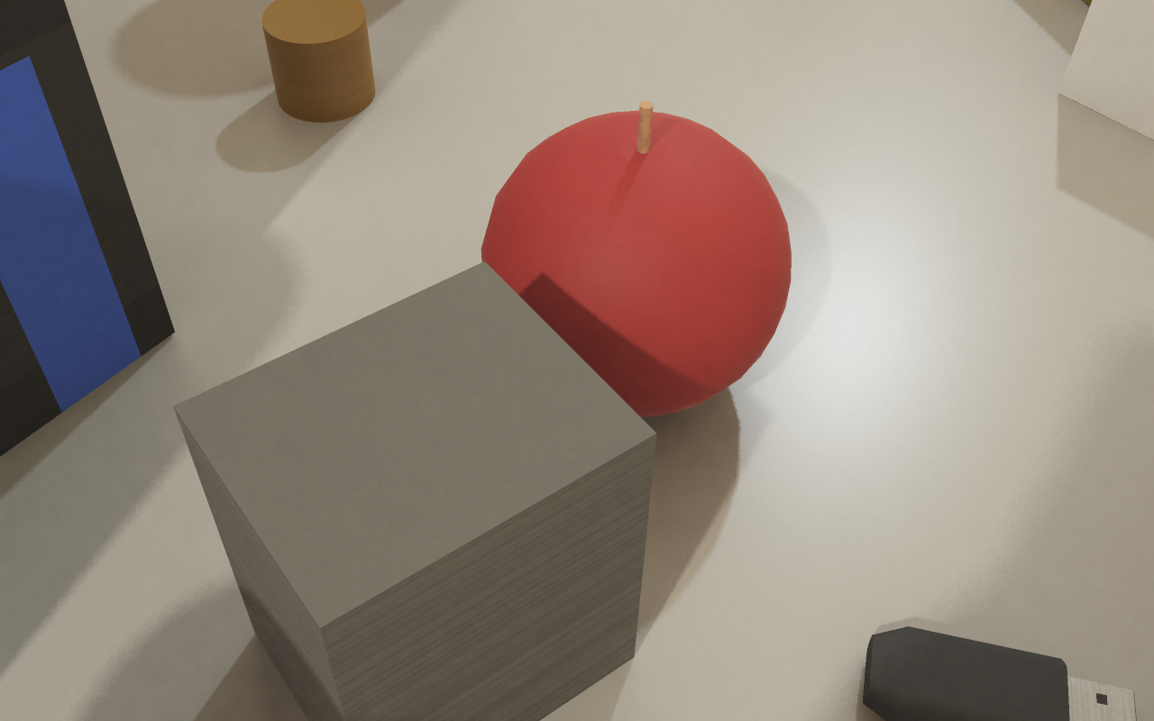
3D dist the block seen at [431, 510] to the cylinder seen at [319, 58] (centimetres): 18.9
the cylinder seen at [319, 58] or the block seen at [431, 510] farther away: cylinder
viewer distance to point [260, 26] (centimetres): 36.0
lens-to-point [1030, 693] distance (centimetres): 20.3
